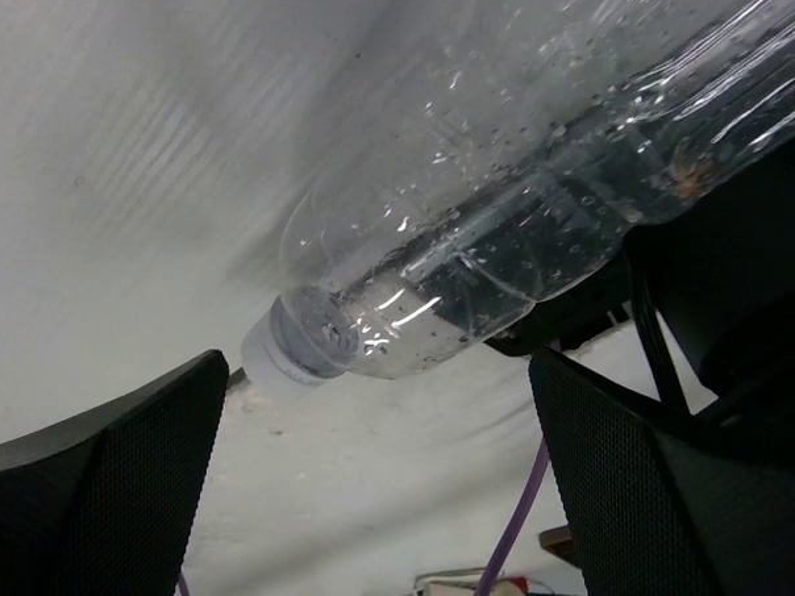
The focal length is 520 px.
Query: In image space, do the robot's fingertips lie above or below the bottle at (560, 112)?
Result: below
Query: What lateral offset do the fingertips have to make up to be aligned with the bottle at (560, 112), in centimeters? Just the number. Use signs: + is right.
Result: +5.4
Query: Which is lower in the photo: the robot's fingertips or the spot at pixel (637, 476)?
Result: the spot at pixel (637, 476)
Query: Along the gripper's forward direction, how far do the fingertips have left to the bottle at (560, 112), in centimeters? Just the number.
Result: 5.7
